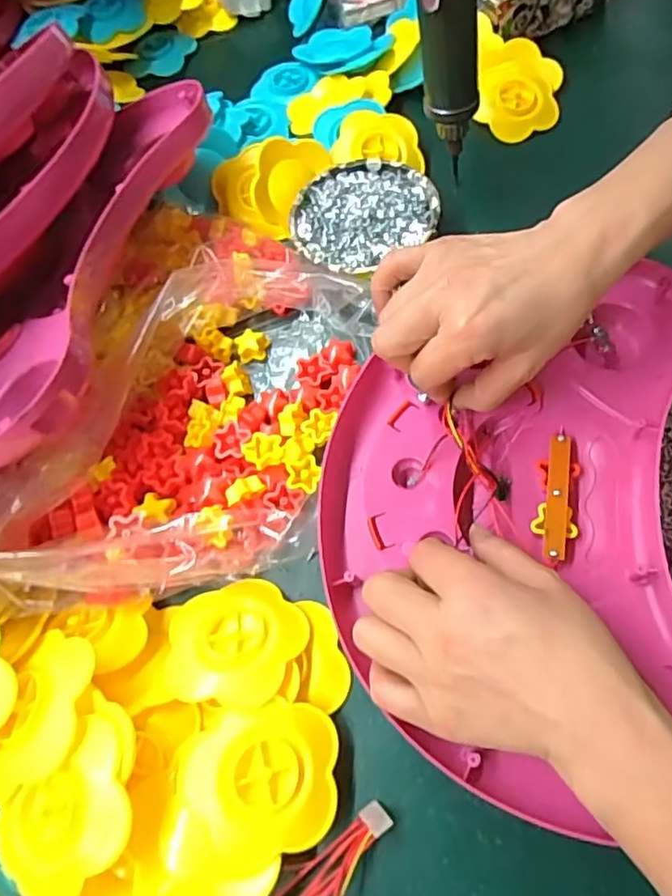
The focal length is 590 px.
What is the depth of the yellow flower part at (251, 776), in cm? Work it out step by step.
Endpoints: (261, 708), (260, 869)
Actual size ≈ 8.5 cm
Size in the image = √((261 - 260)² + (869 - 708)²) = 161 px
Distance = focal length · actual size / size in the image = 590 · 8.5 / 161 = 31.1 cm
